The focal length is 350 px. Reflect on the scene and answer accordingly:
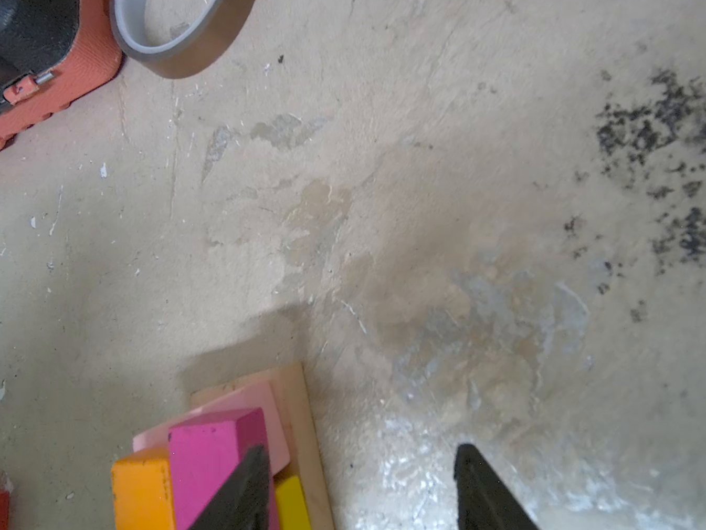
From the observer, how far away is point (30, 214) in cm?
23.9

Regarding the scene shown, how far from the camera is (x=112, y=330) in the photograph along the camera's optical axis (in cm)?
19.8

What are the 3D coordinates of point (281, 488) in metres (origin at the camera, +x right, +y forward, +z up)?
(-0.024, 0.121, -0.071)

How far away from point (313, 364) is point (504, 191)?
0.098 m

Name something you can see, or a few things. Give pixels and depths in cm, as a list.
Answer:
- tower [206, 458]: 11.0 cm

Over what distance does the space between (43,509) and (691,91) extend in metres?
0.352

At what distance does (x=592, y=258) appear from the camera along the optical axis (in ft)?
0.371

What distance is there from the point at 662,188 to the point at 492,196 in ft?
0.162

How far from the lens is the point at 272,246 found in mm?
161

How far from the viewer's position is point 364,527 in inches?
5.30

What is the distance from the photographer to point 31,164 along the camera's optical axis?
24.3cm

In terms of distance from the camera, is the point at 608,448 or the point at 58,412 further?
the point at 58,412

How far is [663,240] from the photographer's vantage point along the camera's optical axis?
0.106 metres

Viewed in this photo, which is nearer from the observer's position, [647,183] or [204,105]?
[647,183]

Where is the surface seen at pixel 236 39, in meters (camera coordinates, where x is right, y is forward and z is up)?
(-0.059, 0.181, 0.107)

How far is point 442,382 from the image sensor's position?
5.03 inches

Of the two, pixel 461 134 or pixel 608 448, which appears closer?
pixel 608 448

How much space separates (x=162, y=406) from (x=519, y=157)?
192 mm
